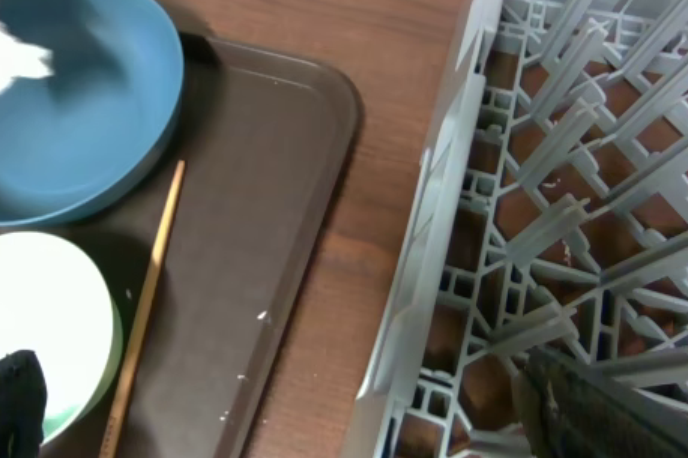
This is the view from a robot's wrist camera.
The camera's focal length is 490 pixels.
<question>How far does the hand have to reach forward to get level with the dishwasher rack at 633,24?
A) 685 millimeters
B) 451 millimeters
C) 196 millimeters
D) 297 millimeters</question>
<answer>D</answer>
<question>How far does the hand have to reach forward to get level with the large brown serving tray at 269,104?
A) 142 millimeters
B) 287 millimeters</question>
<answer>B</answer>
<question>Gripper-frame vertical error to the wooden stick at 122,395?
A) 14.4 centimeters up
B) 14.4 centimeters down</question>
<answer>B</answer>
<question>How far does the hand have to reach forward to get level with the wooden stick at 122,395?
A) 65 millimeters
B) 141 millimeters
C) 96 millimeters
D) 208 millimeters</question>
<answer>B</answer>
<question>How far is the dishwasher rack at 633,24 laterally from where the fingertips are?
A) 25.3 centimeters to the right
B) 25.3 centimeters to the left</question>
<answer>A</answer>
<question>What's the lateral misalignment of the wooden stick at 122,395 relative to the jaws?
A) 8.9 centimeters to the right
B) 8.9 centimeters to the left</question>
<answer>B</answer>
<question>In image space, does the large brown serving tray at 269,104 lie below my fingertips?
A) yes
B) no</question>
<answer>B</answer>
